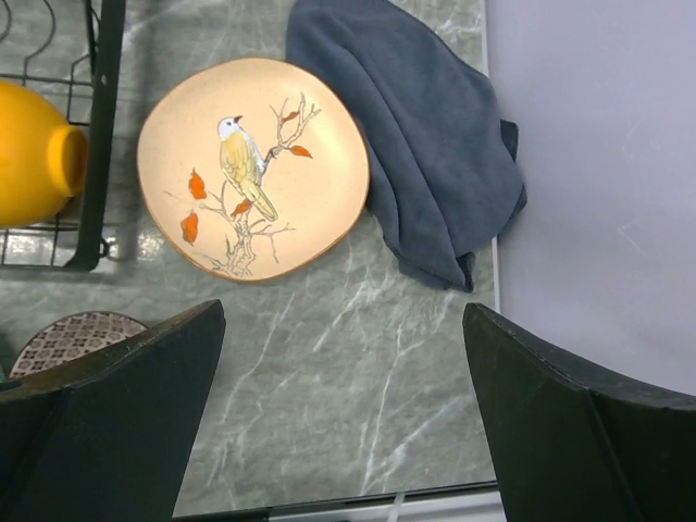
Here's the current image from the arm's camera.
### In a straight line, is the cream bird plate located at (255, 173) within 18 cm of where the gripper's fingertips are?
no

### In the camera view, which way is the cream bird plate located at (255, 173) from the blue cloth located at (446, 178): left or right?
left

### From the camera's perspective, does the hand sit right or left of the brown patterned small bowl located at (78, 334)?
right

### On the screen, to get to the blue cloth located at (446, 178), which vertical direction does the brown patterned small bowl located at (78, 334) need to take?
up

